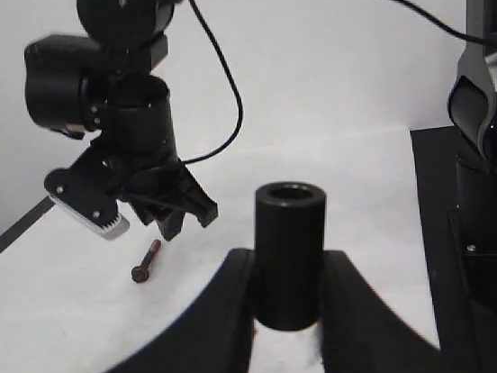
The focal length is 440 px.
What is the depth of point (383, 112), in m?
0.682
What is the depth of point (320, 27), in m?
0.629
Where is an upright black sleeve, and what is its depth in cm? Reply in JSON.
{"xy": [290, 222], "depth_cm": 10.2}
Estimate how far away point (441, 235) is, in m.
0.462
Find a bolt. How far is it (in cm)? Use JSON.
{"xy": [147, 261], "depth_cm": 52.2}
